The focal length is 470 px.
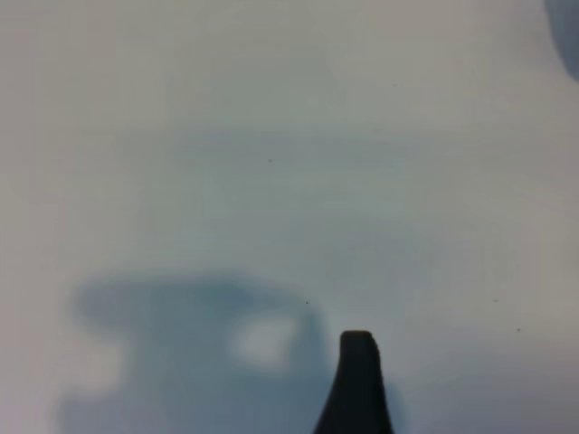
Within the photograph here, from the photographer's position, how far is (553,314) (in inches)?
10.49

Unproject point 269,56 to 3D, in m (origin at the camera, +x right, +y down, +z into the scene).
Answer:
(-0.019, -0.110, 0.348)

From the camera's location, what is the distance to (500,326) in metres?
0.263

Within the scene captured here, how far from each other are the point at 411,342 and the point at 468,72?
20.7 cm

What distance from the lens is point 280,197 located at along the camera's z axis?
295 millimetres

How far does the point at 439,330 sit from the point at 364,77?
186mm

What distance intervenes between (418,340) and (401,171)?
0.108 metres

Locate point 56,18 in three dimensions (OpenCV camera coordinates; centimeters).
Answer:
(-17.7, -13.8, 34.9)

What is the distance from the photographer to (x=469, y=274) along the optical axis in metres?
0.276

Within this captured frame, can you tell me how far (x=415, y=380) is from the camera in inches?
9.75

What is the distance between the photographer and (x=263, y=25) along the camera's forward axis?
1.179ft

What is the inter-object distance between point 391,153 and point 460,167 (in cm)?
4.6

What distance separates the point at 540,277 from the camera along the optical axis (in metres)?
0.276

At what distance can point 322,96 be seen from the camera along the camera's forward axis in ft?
1.093

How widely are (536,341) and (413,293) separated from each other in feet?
0.230

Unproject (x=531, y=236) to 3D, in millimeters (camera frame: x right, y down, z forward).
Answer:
(144, 19, 287)

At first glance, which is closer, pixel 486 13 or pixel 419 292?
pixel 419 292

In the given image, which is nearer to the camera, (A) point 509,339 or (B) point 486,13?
(A) point 509,339

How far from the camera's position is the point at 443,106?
0.334 m
